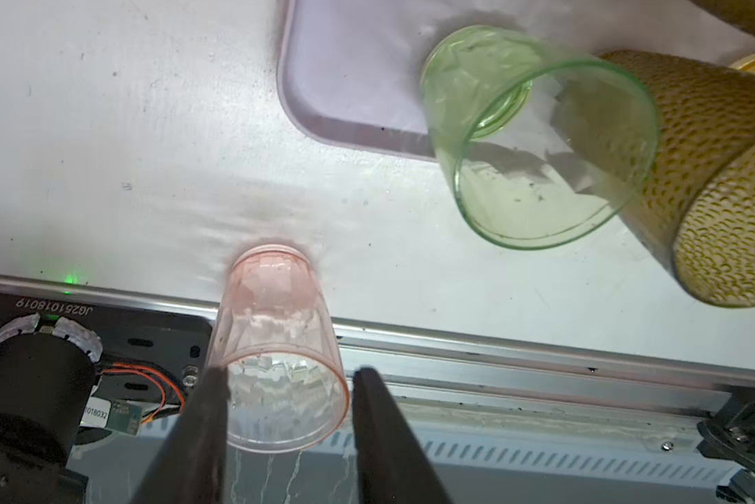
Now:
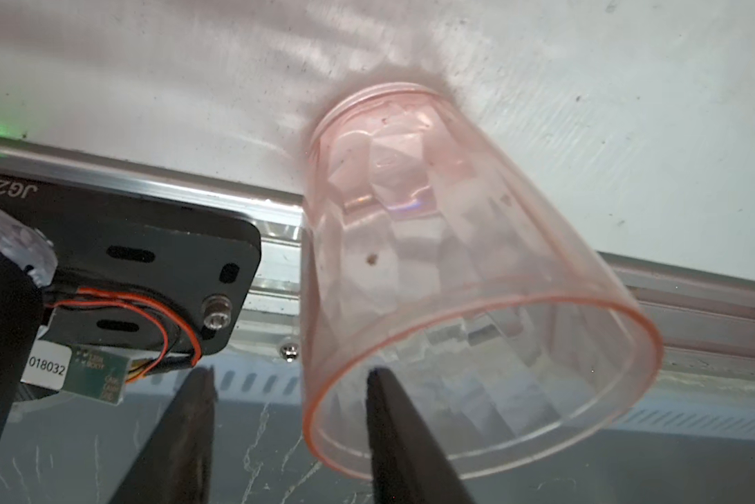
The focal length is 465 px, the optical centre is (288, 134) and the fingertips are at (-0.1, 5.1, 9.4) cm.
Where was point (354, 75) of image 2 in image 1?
[245, 243]
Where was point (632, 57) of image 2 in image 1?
[390, 223]
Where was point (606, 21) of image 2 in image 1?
[366, 208]
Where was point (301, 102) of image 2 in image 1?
[221, 257]
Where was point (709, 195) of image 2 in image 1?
[483, 291]
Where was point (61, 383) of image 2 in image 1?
[105, 423]
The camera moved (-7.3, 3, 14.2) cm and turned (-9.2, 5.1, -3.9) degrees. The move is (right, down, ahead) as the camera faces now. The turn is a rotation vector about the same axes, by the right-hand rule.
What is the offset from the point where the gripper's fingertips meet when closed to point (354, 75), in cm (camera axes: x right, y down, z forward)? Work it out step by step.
In image 1: (245, 243)
Lens distortion: small
With the camera's turn undone = (245, 243) rotated by (9.2, -5.1, 3.9) degrees = (200, 163)
Disparity in x = 200 - 354 = -154 px
Pixels from centre = 200 - 288 = -88 px
Depth = (focal length * move right - pixels from centre * move ahead) / disparity = (465 * (-7.3) - (-88) * 14.2) / (-154) = (-3394.5 - (-1249.6)) / (-154) = -2144.9 / (-154) = 13.9 cm
Right of the camera = (x - centre x) * depth / focal length = (354 - 288) * 13.9 / 465 = 2.0 cm
Down from the camera = (y - centre y) * depth / focal length = (75 - 134) * 13.9 / 465 = -1.8 cm
From the fingertips = (right, down, depth) - fingertips = (2.0, -1.8, 13.9) - (-0.1, 5.1, 9.4) = (2.1, -6.9, 4.5) cm
Would closing now pinch that exact spot? no
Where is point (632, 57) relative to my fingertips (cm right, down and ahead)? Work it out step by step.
In image 1: (390, 223)
Lens distortion: small
With the camera's turn undone = (390, 223) rotated by (9.2, -5.1, 3.9) degrees = (342, 152)
Disparity in x = 342 - 632 = -290 px
Pixels from centre = 342 - 288 = 54 px
Depth = (focal length * move right - pixels from centre * move ahead) / disparity = (465 * (-7.3) - 54 * 14.2) / (-290) = (-3394.5 - 766.8) / (-290) = -4161.3 / (-290) = 14.3 cm
Right of the camera ≈ 10.6 cm
Down from the camera ≈ -2.2 cm
From the fingertips = (right, down, depth) - fingertips = (10.6, -2.2, 14.3) - (-0.1, 5.1, 9.4) = (10.7, -7.3, 4.9) cm
Would closing now pinch that exact spot? no
